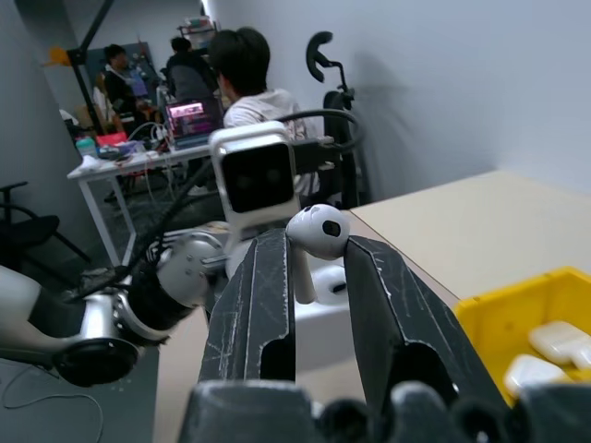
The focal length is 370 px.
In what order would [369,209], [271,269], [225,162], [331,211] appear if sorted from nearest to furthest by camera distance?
[271,269] < [331,211] < [225,162] < [369,209]

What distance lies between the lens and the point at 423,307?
66 mm

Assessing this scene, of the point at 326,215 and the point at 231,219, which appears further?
the point at 231,219

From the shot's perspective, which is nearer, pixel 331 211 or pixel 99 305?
pixel 331 211

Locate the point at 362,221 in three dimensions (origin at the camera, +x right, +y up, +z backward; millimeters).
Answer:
(139, 0, -713)

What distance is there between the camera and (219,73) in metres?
1.112

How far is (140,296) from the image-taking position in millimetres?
298

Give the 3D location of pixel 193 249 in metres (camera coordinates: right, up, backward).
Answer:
(-0.074, -0.021, -0.278)

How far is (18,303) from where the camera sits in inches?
10.67

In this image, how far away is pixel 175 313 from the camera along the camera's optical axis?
30.5 cm

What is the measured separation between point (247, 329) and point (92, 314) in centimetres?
29.7

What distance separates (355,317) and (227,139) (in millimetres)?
140

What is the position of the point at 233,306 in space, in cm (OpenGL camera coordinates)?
(-1.0, -1.5, -6.6)

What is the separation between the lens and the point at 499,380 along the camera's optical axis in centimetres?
33.0

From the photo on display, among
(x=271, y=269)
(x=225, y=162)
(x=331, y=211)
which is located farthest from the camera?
(x=225, y=162)

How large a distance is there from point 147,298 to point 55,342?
3.04 inches

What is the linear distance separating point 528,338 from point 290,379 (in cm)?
38.5

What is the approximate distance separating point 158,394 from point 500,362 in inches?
14.03

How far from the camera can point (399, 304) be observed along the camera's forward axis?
0.217ft

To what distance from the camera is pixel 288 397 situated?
4.7 cm

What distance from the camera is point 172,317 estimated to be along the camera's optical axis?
307 millimetres

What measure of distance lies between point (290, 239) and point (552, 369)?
0.341 m
